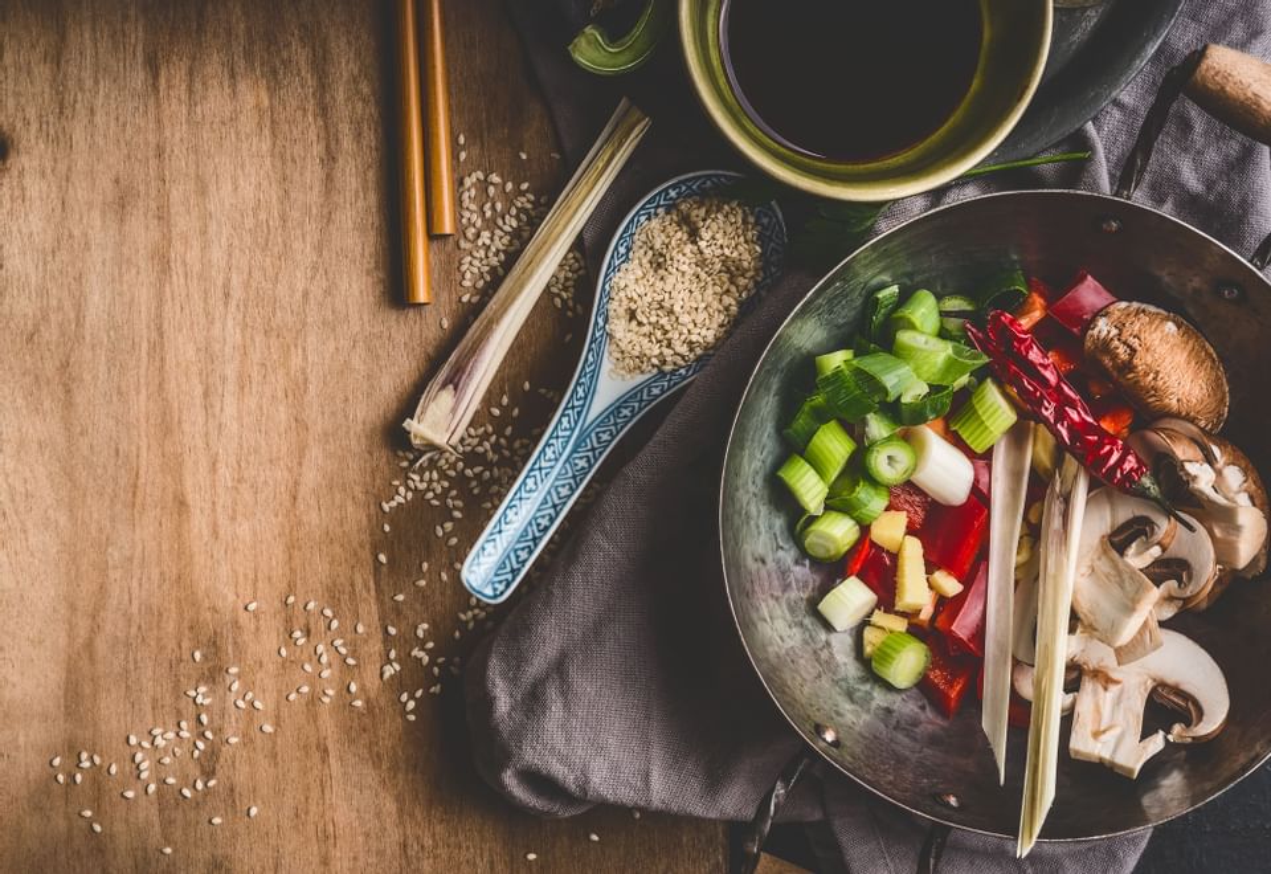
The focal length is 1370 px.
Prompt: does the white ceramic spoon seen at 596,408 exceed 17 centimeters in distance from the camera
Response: Yes

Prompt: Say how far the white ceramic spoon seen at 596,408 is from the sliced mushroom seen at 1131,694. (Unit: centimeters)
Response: roughly 17.8 centimeters

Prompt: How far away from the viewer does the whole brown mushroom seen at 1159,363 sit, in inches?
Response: Roughly 15.3 inches from the viewpoint.

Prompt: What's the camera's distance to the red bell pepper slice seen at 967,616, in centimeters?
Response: Roughly 39.5 centimeters.

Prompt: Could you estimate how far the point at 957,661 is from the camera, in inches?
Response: I'd estimate 15.9 inches.

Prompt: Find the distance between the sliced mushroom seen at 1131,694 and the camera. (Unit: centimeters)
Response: 39.4 centimeters, roughly.

